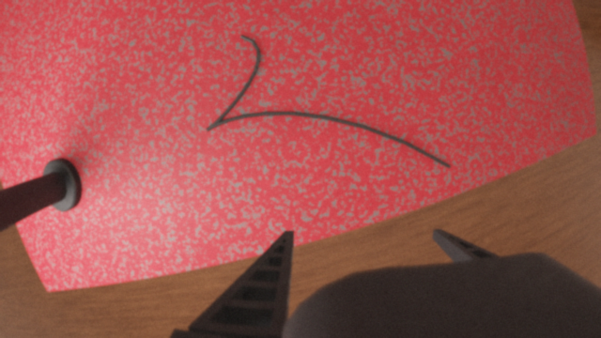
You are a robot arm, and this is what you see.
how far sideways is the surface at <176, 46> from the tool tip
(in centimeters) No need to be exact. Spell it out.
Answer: Twenty centimetres to the left.
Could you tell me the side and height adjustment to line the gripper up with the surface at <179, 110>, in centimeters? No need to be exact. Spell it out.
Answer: Twenty centimetres to the left, then seven centimetres up.
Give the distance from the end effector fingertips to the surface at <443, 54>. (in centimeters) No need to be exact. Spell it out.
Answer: Thirty-five centimetres.
